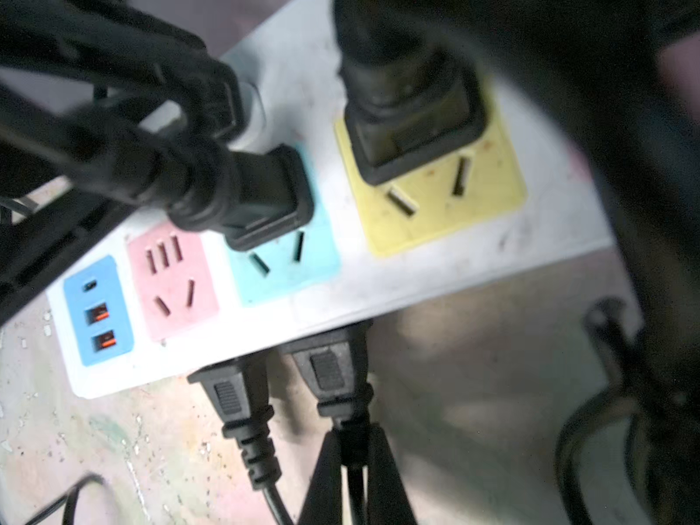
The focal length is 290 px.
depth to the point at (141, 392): 15 cm
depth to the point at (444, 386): 9 cm
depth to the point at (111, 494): 16 cm
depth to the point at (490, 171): 6 cm
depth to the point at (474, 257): 7 cm
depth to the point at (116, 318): 10 cm
